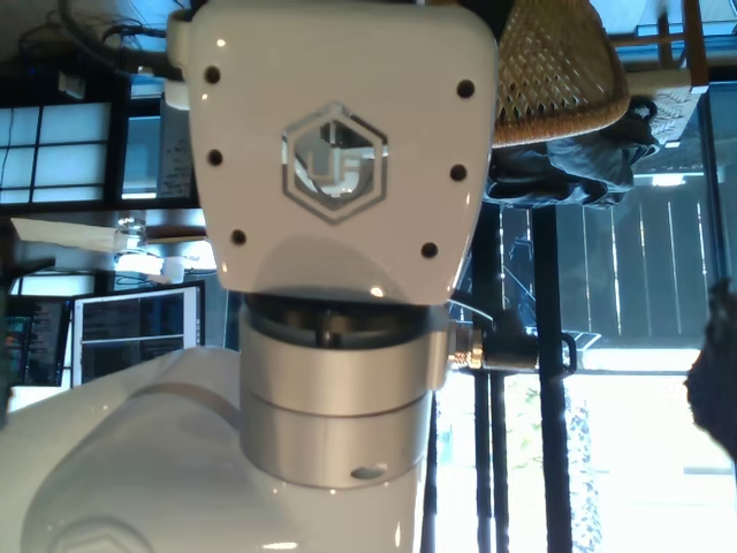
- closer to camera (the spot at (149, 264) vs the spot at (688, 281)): the spot at (149, 264)
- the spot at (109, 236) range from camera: 1.94 m
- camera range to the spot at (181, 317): 2.02 m
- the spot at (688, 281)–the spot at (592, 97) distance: 1.99 m
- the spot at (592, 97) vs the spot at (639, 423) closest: the spot at (592, 97)
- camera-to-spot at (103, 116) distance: 2.54 m
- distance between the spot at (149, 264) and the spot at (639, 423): 1.83 m
